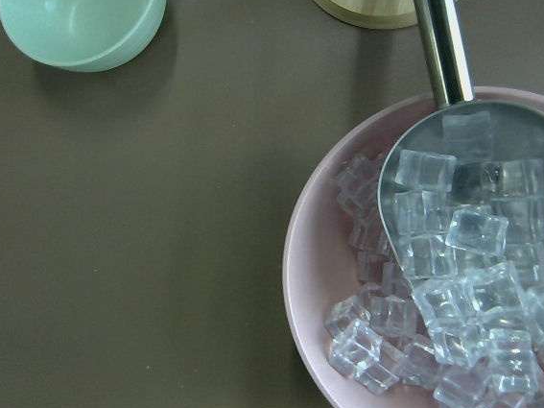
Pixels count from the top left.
[request] Give me the difference in range between the spot at pixel <235, 256> and the spot at pixel <436, 6>, the first being farther. I need it in mm. Tell me briefly.
[reply] 138 millimetres, approximately.
[request] Depth reading at the spot at pixel <44, 141> in mm? Tell me briefly.
[reply] 392 millimetres, roughly.
[request] Estimate the camera's range to the spot at pixel <500, 76>. I need it in mm. Tell me briefly.
[reply] Depth: 326 millimetres.
[request] Find the real distance, not the image one, between the spot at pixel <500, 76> and the spot at pixel <203, 192>. I need it in mm. Tell me briefly.
[reply] I'd say 242 millimetres.
[request] How much distance separates the camera from the spot at pixel <203, 192> in mm? Tell me briefly.
[reply] Depth: 360 millimetres.
[request] Estimate the true distance between the spot at pixel <436, 6> and the spot at pixel <520, 4>. I need it in mm. Tell me briefly.
[reply] That's roughly 167 millimetres.
